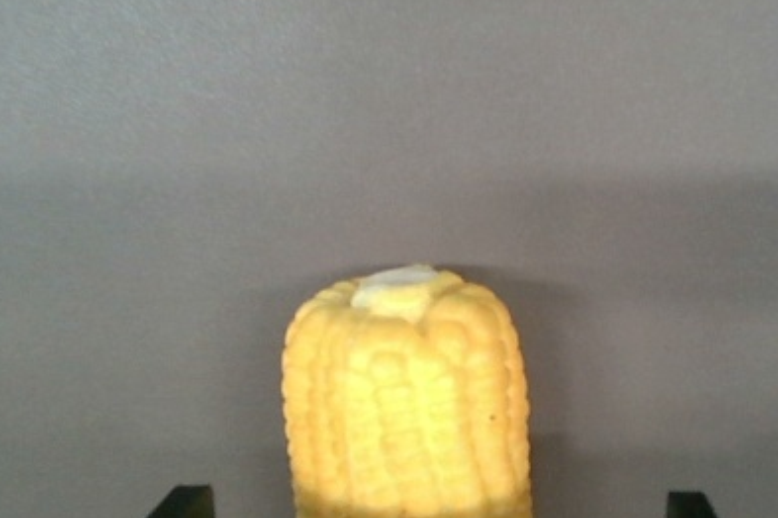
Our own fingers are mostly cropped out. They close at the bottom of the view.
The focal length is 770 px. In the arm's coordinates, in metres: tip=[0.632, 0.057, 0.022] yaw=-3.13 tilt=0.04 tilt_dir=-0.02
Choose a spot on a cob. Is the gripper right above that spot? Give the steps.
Cob: at (408, 485)
Spot straight below the gripper: (447, 508)
Offset right in the picture: about -0.005 m
Offset up in the picture: about 0.015 m
Picture right, in the arm's axes = (cos(yaw), sin(yaw)) = (cos(-3.13), sin(-3.13)) = (-1.000, -0.012)
Picture up, in the arm's axes = (-sin(yaw), cos(yaw)) = (0.012, -1.000)
Move = offset right * picture right + offset up * picture up = -0.005 * (-1.000, -0.012) + 0.015 * (0.012, -1.000) = (0.005, -0.015) m
Goal = tip + move = (0.632, 0.057) + (0.005, -0.015) = (0.637, 0.042) m
Distance to move = sqrt(0.005^2 + (-0.015)^2) = 0.016 m
Lined up (within 0.02 m)? 0.016 < 0.02, so yes
